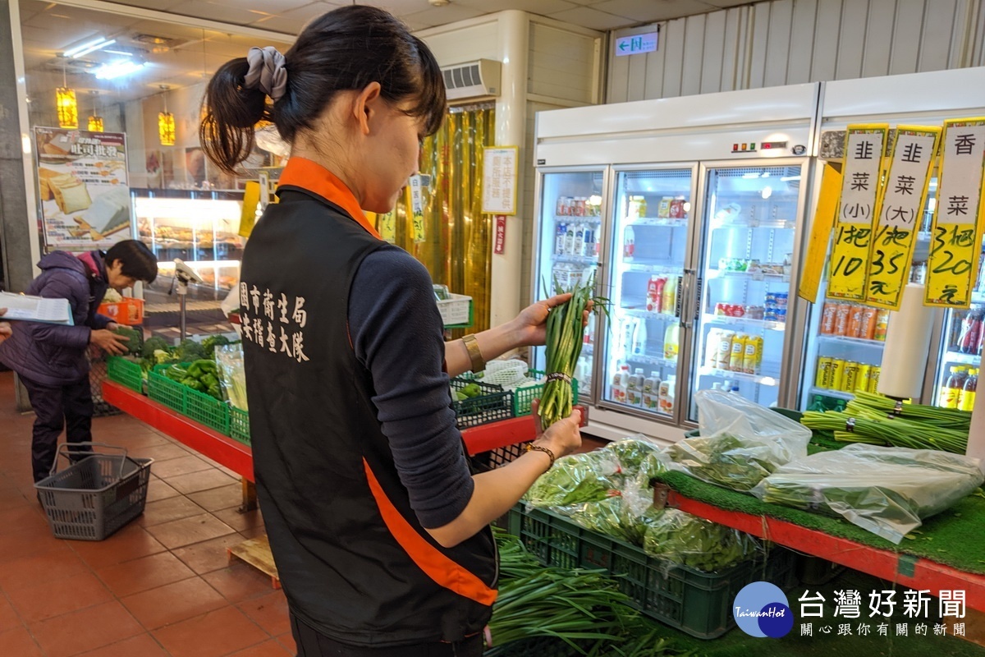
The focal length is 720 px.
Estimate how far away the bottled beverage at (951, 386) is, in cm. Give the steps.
Edge pixels: (959, 365), (947, 408)
Physical size: about 25.5 cm
Size in the image = sqrt((959 - 947)^2 + (408 - 365)^2) = 45 px
Distance = focal length * physical size / size in the image = 720 * 25.5 / 45 = 408.0 cm
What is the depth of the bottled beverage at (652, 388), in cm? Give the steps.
Edge pixels: (653, 371), (648, 409)
Physical size: about 29.8 cm
Size in the image = sqrt((653 - 648)^2 + (409 - 371)^2) = 38 px
Distance = focal length * physical size / size in the image = 720 * 29.8 / 38 = 564.6 cm
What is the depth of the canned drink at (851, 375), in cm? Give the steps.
Edge pixels: (852, 361), (847, 392)
Physical size: about 19.3 cm
Size in the image = sqrt((852 - 847)^2 + (392 - 361)^2) = 31 px
Distance = focal length * physical size / size in the image = 720 * 19.3 / 31 = 448.3 cm
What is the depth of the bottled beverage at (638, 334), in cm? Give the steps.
Edge pixels: (642, 318), (637, 354)
Physical size: about 29.0 cm
Size in the image = sqrt((642 - 637)^2 + (354 - 318)^2) = 36 px
Distance = focal length * physical size / size in the image = 720 * 29.0 / 36 = 580.0 cm
